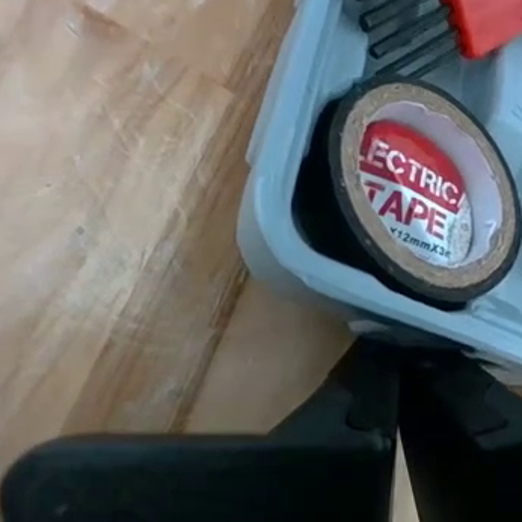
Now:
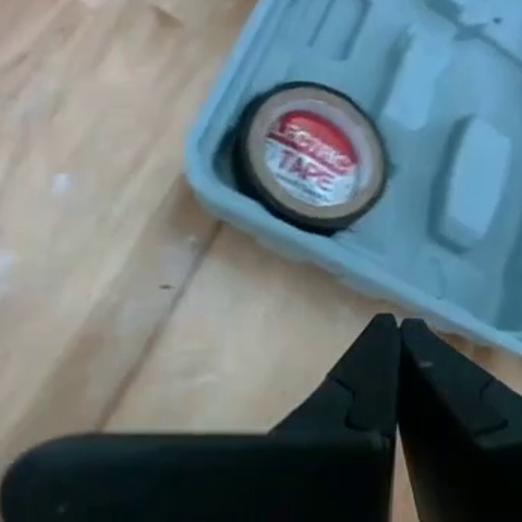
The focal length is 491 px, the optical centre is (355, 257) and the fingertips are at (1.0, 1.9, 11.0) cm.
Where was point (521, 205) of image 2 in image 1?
out of view
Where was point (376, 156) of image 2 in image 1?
[502, 180]
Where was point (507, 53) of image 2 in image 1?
out of view
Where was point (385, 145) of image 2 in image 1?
[505, 163]
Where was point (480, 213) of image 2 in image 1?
out of view
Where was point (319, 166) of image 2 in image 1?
[426, 202]
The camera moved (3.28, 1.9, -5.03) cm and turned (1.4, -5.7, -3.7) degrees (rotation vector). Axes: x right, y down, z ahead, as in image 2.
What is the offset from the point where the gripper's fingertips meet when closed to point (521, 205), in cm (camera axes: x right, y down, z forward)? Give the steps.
Match in image 1: out of view, so can't triangulate
Estimated depth ≈ 18.1 cm
Right of the camera = (x - centre x) · depth / focal length = (521 - 355) · 18.1 / 491 = 6.1 cm
Down from the camera = (y - centre y) · depth / focal length = (205 - 257) · 18.1 / 491 = -1.9 cm
Offset = (right, down, depth) - fingertips = (6.1, -1.9, 18.1) - (1.0, 1.9, 11.0) = (5.1, -3.8, 7.1) cm
Would the fingertips close on that exact spot? no
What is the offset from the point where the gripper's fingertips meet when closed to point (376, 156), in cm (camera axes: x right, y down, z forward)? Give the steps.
Match in image 1: (502, 180)
Lens distortion: small
Corrected for the turn = (502, 180) rotated by (-1.4, 5.7, 3.7) degrees = (561, 201)
Disparity in x = 561 - 376 = 185 px
Pixels from centre = 561 - 355 = 206 px
Depth = (focal length · move right - pixels from centre · move ahead) / disparity = (491 · 3.28 - 206 · (-5.03)) / 185 = (1610.48 - (-1036.18)) / 185 = 2646.66 / 185 = 14.3 cm
Right of the camera = (x - centre x) · depth / focal length = (376 - 355) · 14.3 / 491 = 0.6 cm
Down from the camera = (y - centre y) · depth / focal length = (156 - 257) · 14.3 / 491 = -2.9 cm
Offset = (right, down, depth) - fingertips = (0.6, -2.9, 14.3) - (1.0, 1.9, 11.0) = (-0.4, -4.8, 3.3) cm
Would the fingertips close on that exact spot? no
